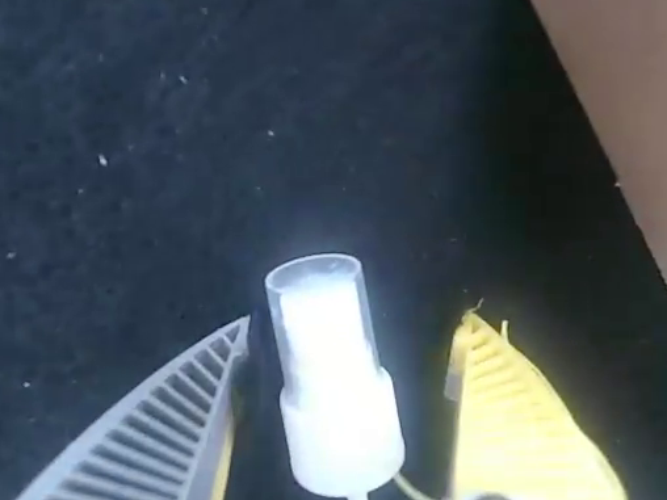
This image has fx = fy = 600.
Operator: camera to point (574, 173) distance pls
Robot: 13.1 cm.
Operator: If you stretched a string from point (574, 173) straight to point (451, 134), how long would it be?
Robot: 3.0 cm.
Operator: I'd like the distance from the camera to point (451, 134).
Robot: 12.3 cm.
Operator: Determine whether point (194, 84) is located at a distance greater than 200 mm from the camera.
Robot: No.
